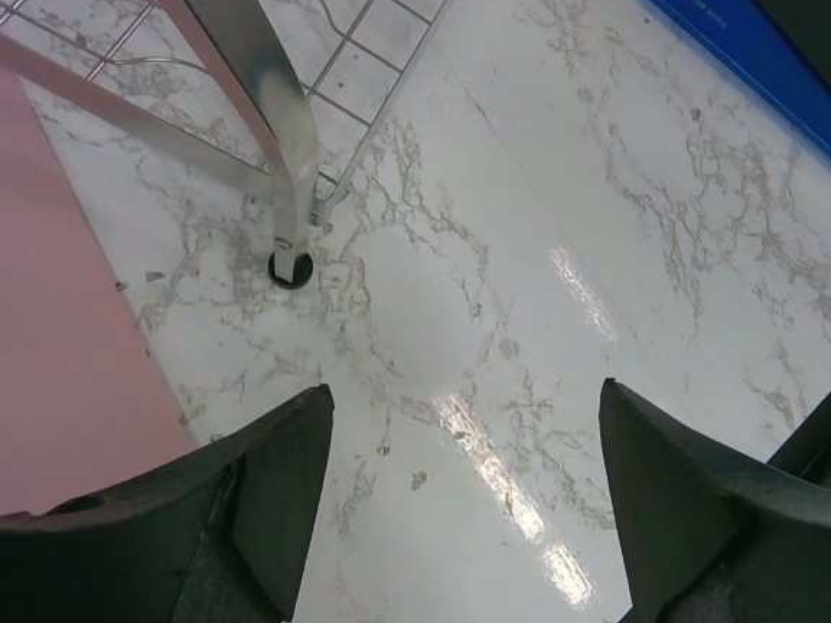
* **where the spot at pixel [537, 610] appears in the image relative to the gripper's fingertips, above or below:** below
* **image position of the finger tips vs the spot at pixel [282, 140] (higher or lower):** lower
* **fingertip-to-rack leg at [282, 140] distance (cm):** 9.6
